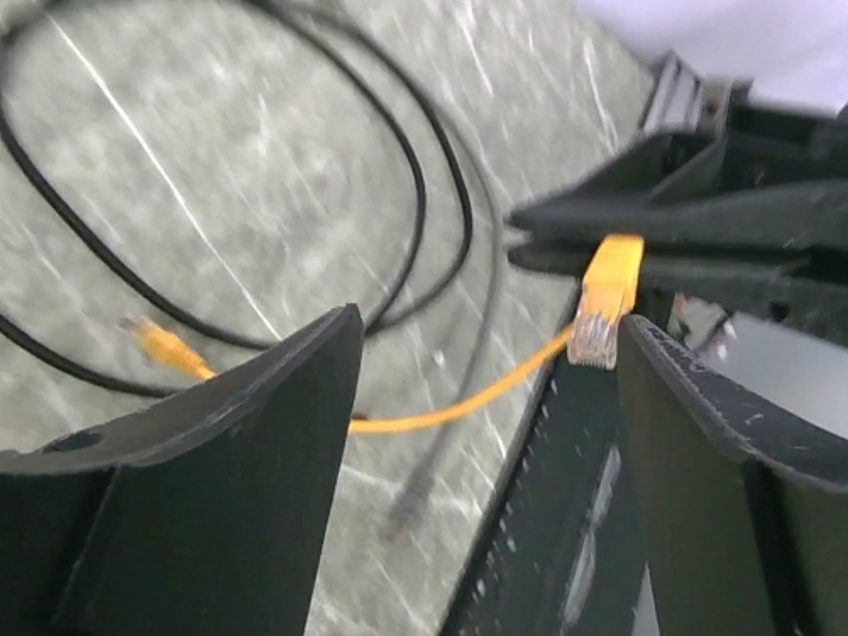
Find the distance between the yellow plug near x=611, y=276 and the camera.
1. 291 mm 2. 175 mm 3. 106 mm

2. 175 mm

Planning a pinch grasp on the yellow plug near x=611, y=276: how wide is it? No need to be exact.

14 mm

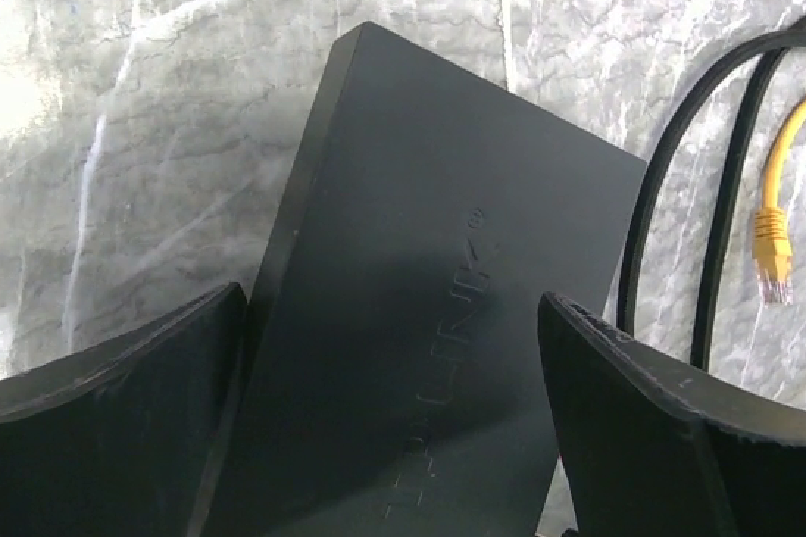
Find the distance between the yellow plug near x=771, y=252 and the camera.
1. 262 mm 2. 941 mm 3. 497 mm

1. 262 mm

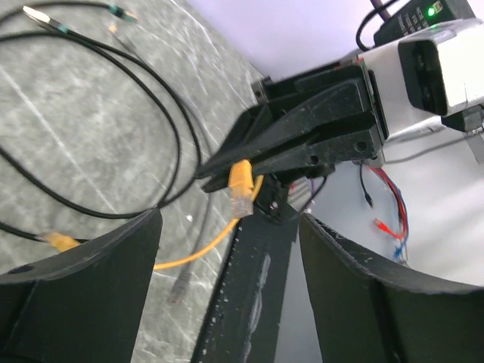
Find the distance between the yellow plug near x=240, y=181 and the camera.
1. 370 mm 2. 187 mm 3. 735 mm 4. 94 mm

2. 187 mm

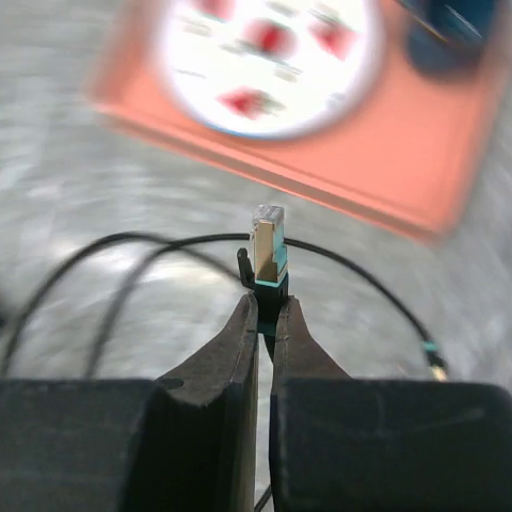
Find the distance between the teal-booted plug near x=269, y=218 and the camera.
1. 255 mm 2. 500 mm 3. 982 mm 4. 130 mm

4. 130 mm

